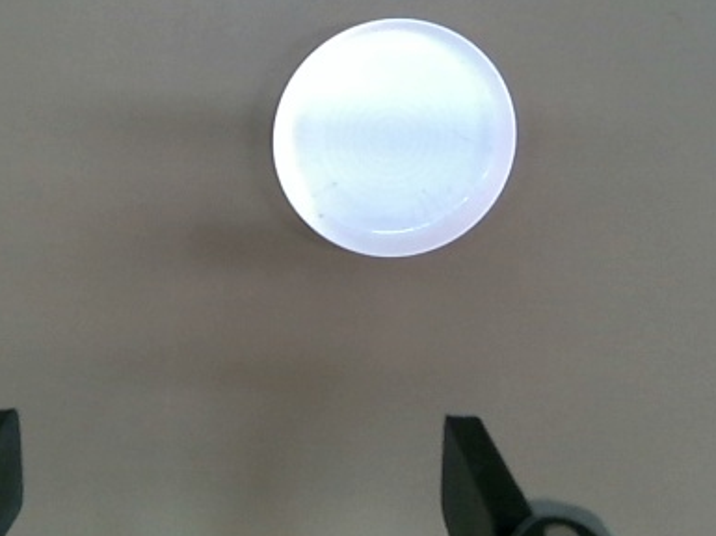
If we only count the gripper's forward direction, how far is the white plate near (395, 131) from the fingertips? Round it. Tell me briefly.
About 40 cm.
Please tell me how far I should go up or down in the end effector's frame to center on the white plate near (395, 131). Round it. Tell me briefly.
It's 4 cm up.
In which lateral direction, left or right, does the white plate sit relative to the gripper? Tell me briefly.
Right, judging by the image.
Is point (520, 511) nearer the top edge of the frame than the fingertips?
No.
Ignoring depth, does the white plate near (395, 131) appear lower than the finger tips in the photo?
No.
